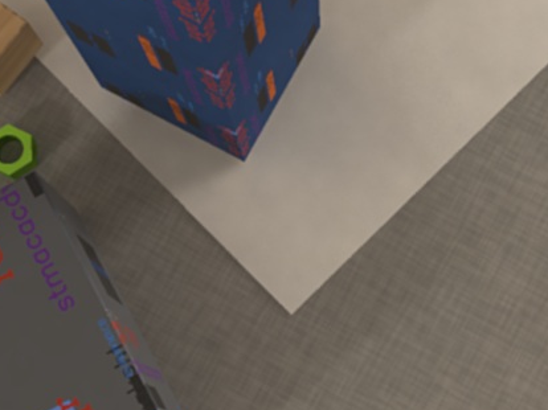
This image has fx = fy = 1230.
Distance of point [167, 336] from the lens? Reply in plain English.
Point [167, 336] sits 0.514m from the camera.
Which is nearer to the camera, would you say: point [254, 21] or point [323, 3]? Reply in plain English.
Of point [323, 3] and point [254, 21], the one nearer the lens is point [254, 21].
Camera-to-nut at [4, 138] range? Reply in plain English.
The distance between the lens and the nut at [4, 138] is 0.527m.
Camera distance of point [232, 132]? Reply in plain English.
In camera coordinates, point [232, 132] has a depth of 0.481m.
